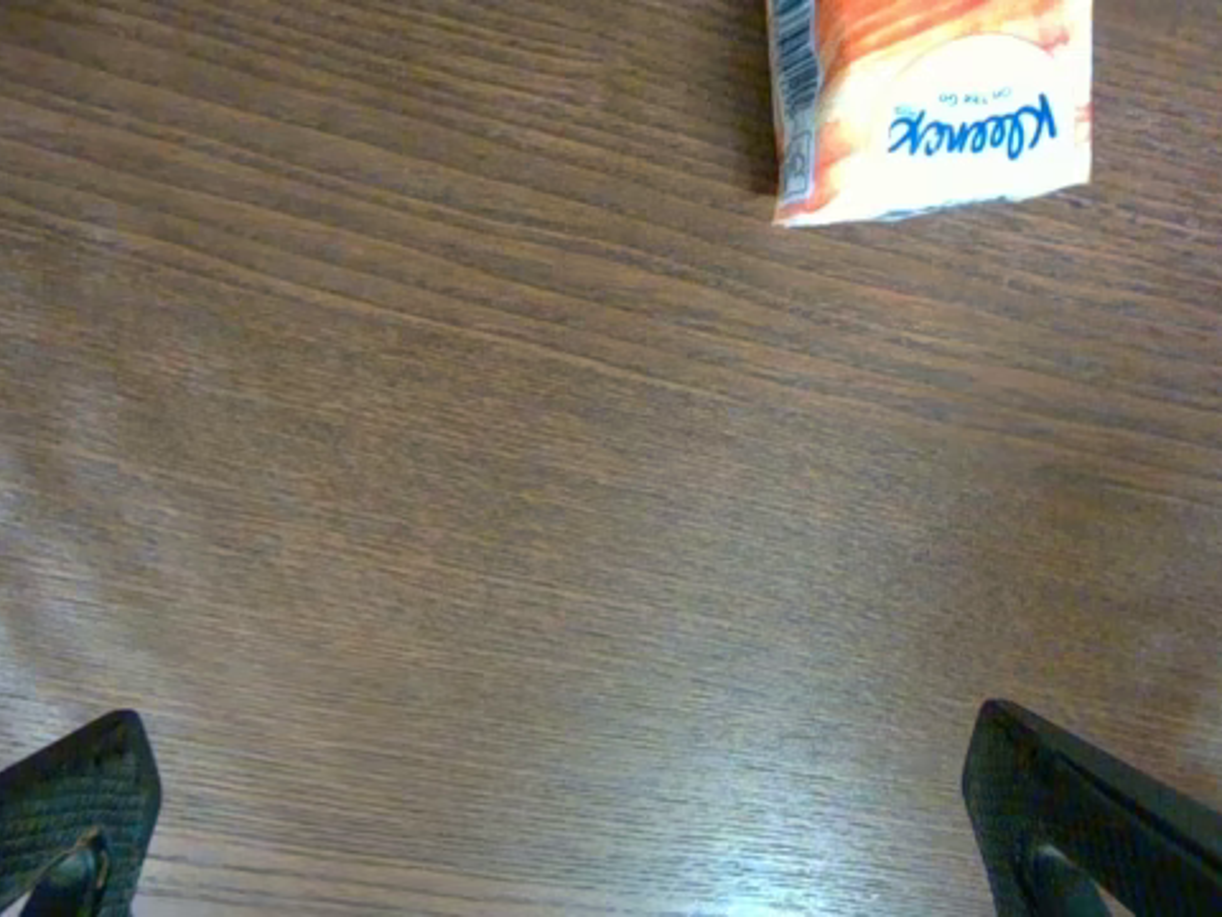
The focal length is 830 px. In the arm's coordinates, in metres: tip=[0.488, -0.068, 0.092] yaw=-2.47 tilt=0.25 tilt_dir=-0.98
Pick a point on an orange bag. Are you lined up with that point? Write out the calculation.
Orange bag: at (930, 87)
Going straight down, the gripper lands at: (554, 516)
Offset right in the image ≈ 0.063 m
Offset up in the image ≈ 0.086 m
Image right, in the arm's axes = (cos(yaw), sin(yaw)) = (cos(-2.47), sin(-2.47)) = (-0.783, -0.622)
Image up, in the arm's axes = (-sin(yaw), cos(yaw)) = (0.622, -0.783)
Move = offset right × image right + offset up × image up = 0.063 × (-0.783, -0.622) + 0.086 × (0.622, -0.783) = (0.004, -0.107) m
Goal = tip + move = (0.488, -0.068) + (0.004, -0.107) = (0.492, -0.175) m
Distance to move = √(0.004² + (-0.107)²) = 0.107 m
Lined up (within 0.02 m)? 0.107 ≥ 0.02, so no
